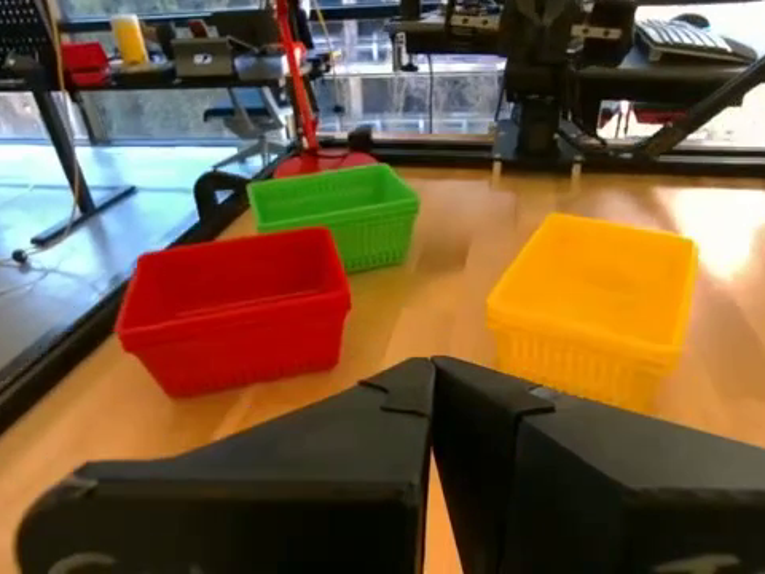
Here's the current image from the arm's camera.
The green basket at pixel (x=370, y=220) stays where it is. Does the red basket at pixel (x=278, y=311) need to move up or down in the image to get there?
Up

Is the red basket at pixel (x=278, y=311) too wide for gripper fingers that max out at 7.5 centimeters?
Yes

